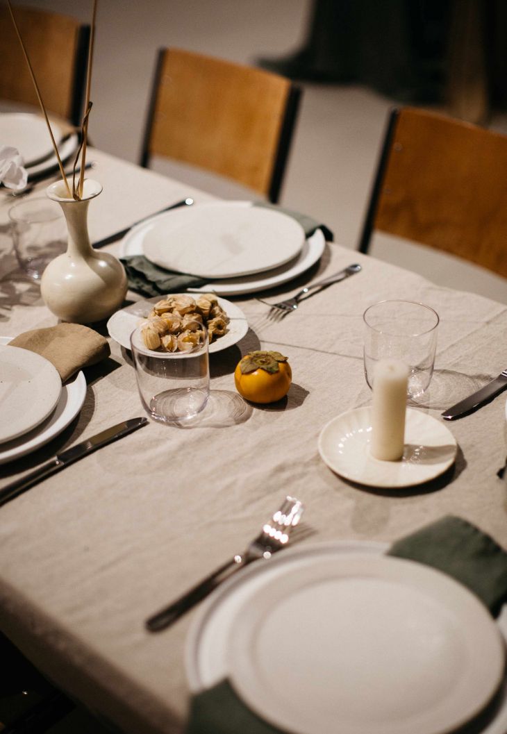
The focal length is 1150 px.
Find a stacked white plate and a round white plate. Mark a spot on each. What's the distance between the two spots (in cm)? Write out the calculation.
Stacked white plate: pixel (226, 245), depth ≈ 157.6 cm
Round white plate: pixel (244, 281), depth ≈ 151.4 cm
Offset in the image plane ≈ 5.9 cm
Depth offset = 157.6 − 151.4 = 6.2 cm
Total distance = √(offset in the image plane² + depth offset²) = √(5.9² + 6.2²) = 8.6 cm
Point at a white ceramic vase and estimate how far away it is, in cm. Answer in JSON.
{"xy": [81, 266], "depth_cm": 141.3}
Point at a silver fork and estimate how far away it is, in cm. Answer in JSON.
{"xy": [251, 553], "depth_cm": 113.1}
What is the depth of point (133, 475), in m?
1.223
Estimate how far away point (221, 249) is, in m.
1.566
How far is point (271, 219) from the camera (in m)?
1.639
